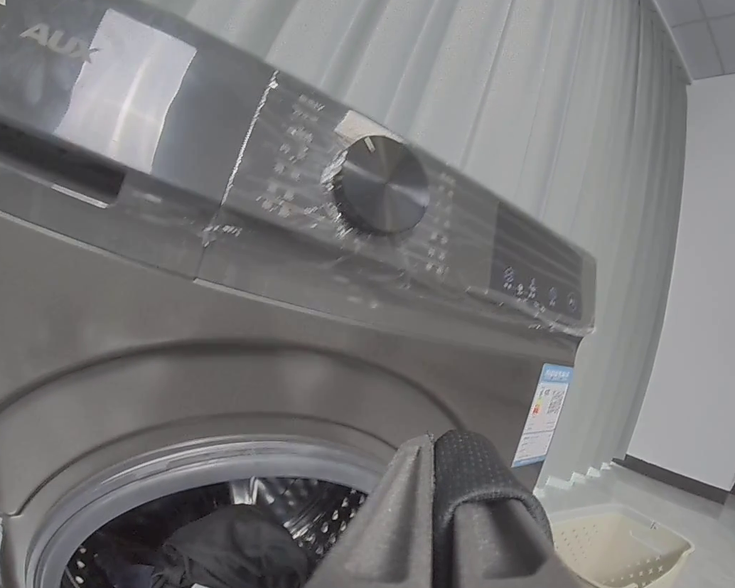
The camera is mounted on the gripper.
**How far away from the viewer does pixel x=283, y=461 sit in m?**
roughly 0.22 m

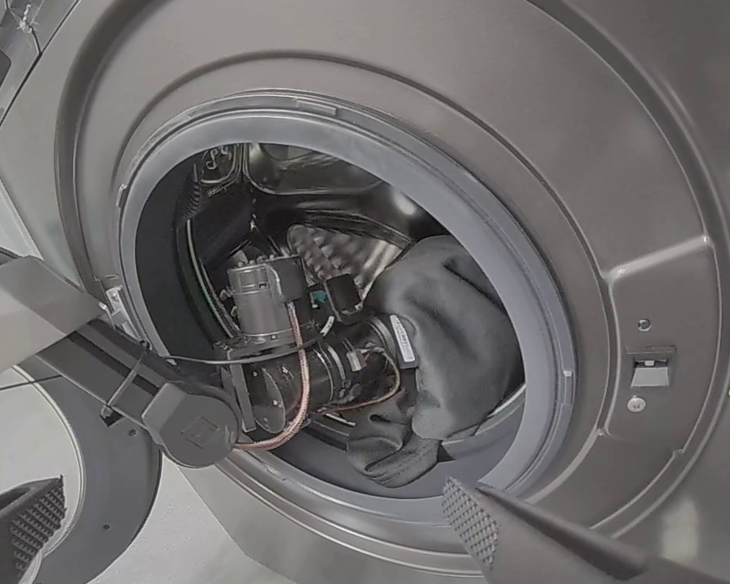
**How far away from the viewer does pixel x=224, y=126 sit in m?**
roughly 0.18 m

